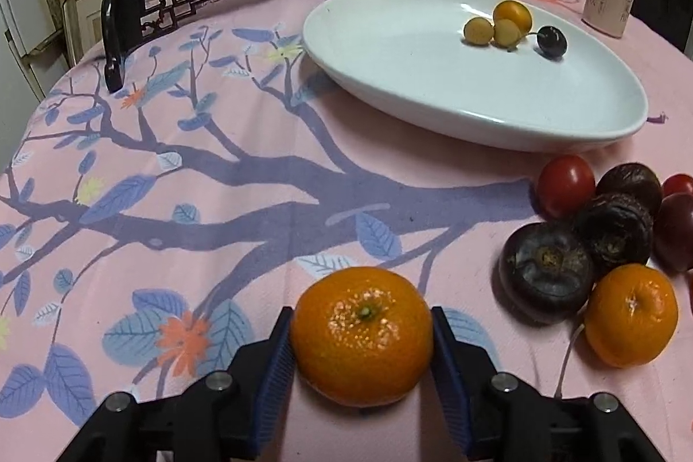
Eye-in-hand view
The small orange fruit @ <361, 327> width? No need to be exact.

around 4 cm

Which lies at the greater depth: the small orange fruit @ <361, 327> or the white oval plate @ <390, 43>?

the white oval plate

